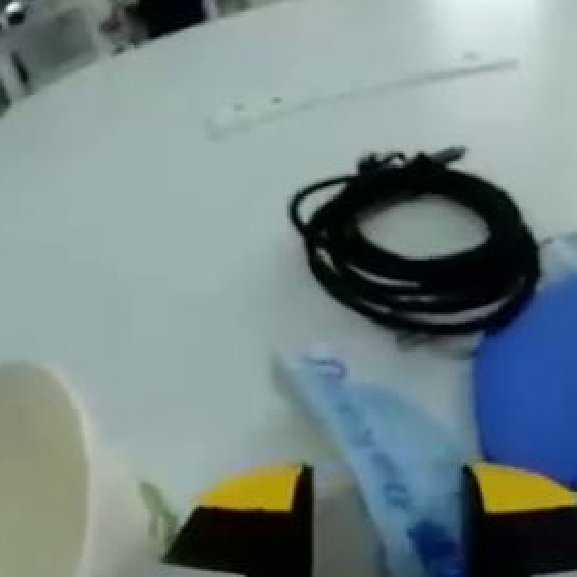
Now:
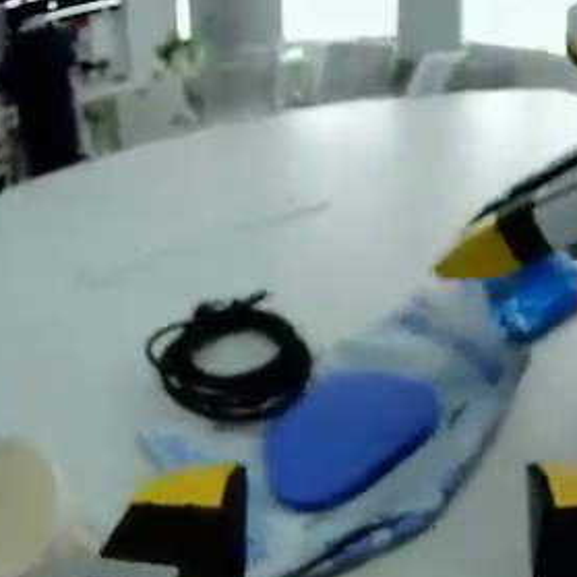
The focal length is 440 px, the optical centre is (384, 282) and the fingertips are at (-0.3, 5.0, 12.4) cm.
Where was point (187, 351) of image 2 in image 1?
[349, 216]
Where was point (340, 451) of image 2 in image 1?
out of view
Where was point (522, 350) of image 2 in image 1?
out of view
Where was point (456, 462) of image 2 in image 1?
out of view
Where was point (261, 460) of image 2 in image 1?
[472, 397]
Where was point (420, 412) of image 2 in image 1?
out of view
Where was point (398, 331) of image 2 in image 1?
out of view
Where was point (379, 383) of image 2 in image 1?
out of view
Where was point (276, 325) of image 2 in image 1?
[481, 194]
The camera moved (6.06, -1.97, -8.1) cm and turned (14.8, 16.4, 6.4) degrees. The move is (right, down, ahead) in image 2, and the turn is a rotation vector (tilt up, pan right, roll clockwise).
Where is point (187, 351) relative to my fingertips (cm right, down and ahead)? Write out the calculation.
In image 1: (349, 216)
Lens distortion: too large to triangulate
Estimated depth ~ 27.6 cm
Right of the camera ~ -13.4 cm
Down from the camera ~ 4.7 cm
Offset = (right, down, depth) - fingertips = (-13.4, 4.7, 27.6) - (-0.3, 5.0, 12.4) = (-13.1, -0.3, 15.2) cm
Between the fingers? no
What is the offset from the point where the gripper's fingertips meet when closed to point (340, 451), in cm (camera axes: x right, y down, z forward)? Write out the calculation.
In image 1: out of view, so can't triangulate
Estimated depth ~ 21.8 cm
Right of the camera ~ -2.3 cm
Down from the camera ~ 8.9 cm
Offset = (right, down, depth) - fingertips = (-2.3, 8.9, 21.8) - (-0.3, 5.0, 12.4) = (-2.0, 3.9, 9.4) cm
Between the fingers? no
